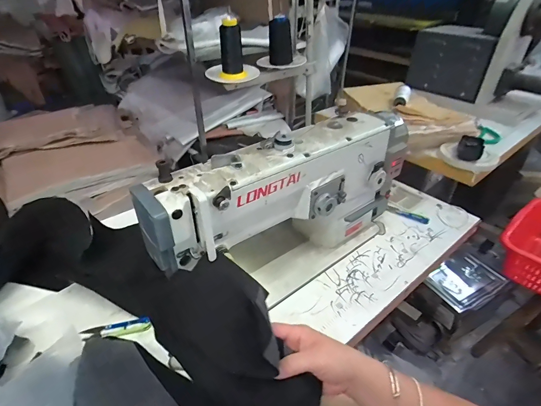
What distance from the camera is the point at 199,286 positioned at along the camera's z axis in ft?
1.23

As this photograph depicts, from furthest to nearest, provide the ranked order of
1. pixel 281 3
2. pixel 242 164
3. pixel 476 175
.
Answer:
pixel 281 3, pixel 476 175, pixel 242 164

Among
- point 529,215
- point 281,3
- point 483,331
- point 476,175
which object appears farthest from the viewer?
point 281,3

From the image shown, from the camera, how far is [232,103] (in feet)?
5.34

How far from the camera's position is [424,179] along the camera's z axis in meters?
1.09

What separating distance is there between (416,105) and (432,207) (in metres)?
0.37

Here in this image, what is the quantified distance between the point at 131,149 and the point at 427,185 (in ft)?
4.83

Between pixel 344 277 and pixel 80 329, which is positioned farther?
pixel 344 277

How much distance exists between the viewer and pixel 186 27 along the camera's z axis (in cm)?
125.0

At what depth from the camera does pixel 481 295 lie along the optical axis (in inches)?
43.84

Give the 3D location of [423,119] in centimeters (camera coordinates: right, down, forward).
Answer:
(38.4, -20.9, 79.7)

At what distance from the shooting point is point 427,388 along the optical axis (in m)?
0.39

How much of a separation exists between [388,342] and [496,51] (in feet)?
3.29

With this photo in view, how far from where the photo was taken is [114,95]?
2252mm

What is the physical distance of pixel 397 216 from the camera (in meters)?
0.71

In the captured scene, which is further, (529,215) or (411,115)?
(529,215)

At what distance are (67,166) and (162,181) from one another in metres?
1.50

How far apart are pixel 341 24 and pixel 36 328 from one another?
5.723 ft

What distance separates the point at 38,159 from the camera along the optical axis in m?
1.58

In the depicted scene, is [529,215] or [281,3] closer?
[529,215]

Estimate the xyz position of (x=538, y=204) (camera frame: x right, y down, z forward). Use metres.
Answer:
(0.764, 0.004, 0.909)

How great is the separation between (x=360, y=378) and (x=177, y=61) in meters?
2.04

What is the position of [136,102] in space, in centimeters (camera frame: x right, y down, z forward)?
(-84.6, -63.7, 201.0)
